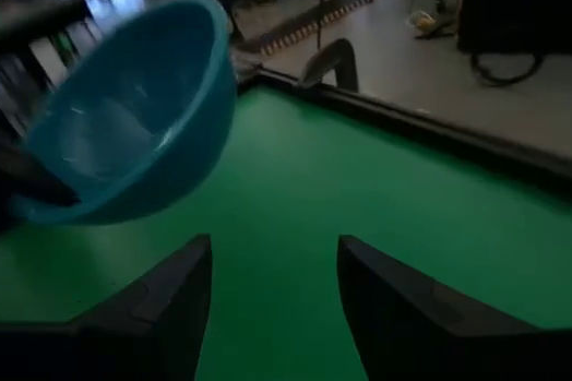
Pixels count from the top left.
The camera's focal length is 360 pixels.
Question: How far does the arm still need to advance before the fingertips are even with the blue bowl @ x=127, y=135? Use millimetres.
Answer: ~150 millimetres.

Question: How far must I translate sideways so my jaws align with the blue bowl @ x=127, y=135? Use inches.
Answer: Left: 3.6 inches.

